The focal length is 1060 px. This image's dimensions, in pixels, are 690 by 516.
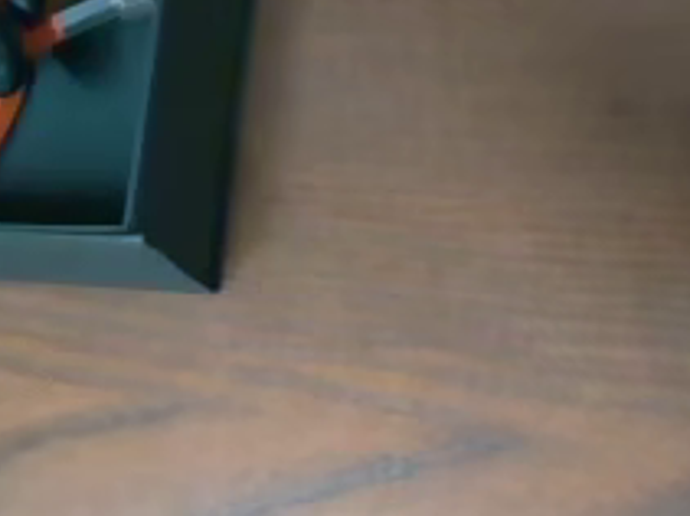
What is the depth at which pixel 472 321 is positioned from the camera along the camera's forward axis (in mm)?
354

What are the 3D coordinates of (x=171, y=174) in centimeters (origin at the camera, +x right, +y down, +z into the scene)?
(-5.3, -2.5, 32.5)

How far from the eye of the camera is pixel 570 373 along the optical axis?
0.345m

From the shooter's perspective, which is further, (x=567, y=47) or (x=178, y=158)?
(x=567, y=47)

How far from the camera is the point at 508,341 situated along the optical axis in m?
0.351

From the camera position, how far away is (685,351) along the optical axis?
342 mm

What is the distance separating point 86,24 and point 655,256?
211 mm

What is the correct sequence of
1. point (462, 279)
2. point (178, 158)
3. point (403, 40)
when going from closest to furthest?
point (178, 158)
point (462, 279)
point (403, 40)

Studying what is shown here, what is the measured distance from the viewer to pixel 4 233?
0.299 metres

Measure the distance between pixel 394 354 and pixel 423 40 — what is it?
0.369 ft

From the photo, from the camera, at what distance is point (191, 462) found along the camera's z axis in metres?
0.355

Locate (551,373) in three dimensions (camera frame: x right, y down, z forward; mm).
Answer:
(67, 38, 346)

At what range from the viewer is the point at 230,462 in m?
0.353

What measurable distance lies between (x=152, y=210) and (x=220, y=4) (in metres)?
0.090

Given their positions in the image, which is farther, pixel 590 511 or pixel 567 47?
pixel 567 47

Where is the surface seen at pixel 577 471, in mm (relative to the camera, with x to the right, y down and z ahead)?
(74, 69, 337)

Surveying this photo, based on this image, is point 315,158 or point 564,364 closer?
point 564,364

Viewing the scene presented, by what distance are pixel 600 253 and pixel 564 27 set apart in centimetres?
8.1

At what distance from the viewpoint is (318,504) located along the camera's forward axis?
1.133 feet

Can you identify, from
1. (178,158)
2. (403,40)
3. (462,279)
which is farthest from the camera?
(403,40)

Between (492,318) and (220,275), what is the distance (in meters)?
0.095

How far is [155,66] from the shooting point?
310mm

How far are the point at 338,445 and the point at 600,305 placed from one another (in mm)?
97
